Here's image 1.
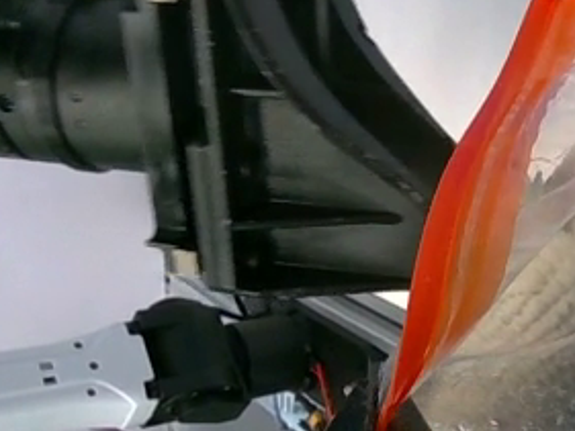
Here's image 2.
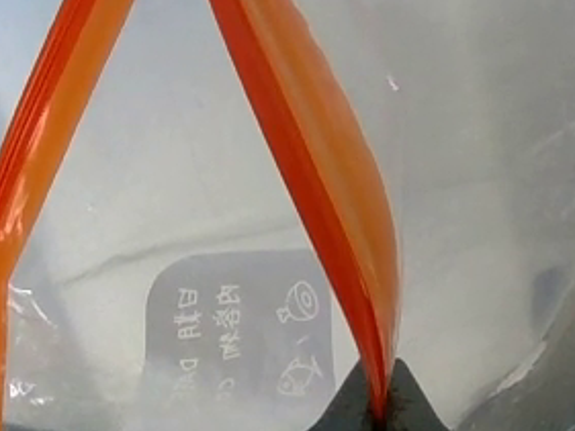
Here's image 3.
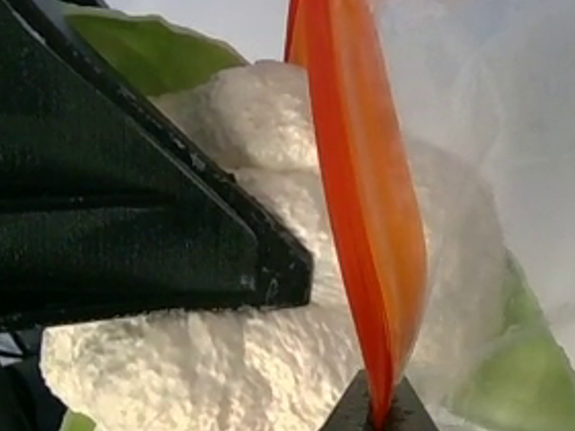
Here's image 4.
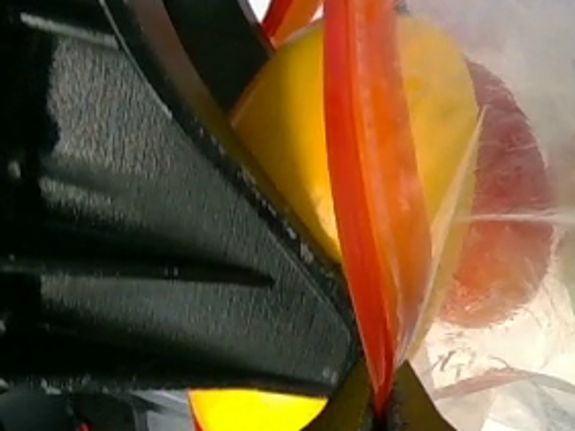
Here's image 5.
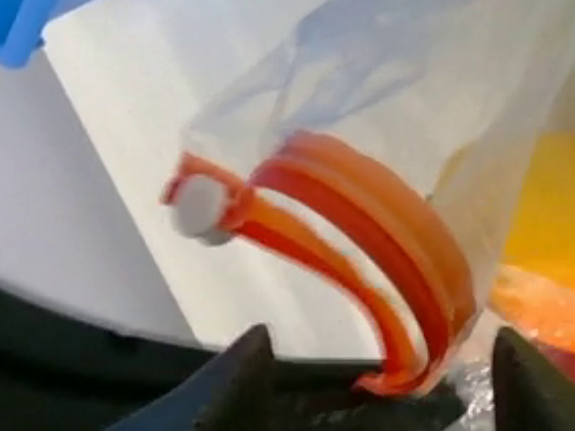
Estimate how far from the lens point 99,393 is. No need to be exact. 15 cm
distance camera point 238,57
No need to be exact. 56 cm
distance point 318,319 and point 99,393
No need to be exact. 48 cm
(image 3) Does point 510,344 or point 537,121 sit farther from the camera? Point 537,121
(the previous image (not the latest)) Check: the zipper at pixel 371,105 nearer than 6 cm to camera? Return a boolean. False
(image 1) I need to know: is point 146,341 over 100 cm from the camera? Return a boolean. False
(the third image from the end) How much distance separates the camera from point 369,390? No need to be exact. 13 cm
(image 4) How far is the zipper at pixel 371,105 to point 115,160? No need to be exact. 4 cm
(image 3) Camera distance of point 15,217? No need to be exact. 15 cm
